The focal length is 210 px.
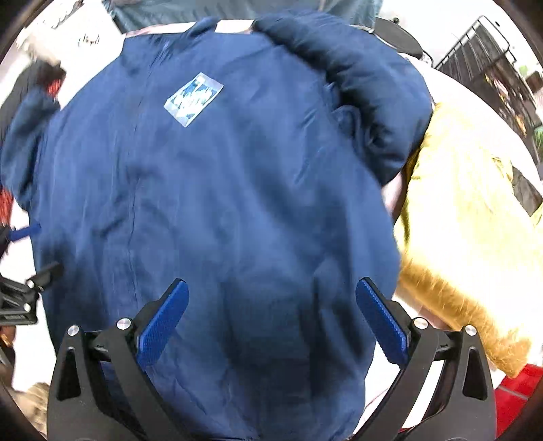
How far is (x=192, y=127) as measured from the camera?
23.5 centimetres

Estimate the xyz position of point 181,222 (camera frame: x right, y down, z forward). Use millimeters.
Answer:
(-98, 0, 219)

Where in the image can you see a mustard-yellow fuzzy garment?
(468, 237)

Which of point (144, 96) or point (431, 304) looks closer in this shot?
point (431, 304)

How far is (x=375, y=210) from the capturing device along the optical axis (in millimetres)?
204

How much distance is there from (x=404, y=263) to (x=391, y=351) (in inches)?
6.31

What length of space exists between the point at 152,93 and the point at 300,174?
258 millimetres

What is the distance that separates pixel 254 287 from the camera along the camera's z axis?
0.211m

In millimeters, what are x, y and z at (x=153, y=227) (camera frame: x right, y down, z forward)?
(-136, 7, 219)

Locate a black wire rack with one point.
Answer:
(491, 57)

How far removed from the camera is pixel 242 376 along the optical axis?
8.03 inches

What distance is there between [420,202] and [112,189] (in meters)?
0.381

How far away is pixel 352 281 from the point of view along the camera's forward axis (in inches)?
7.51

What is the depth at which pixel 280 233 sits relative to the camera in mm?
217

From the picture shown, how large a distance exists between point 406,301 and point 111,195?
15.98 inches

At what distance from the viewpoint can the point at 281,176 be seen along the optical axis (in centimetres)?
21.8

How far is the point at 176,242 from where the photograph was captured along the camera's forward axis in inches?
8.68

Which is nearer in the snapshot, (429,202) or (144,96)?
(429,202)
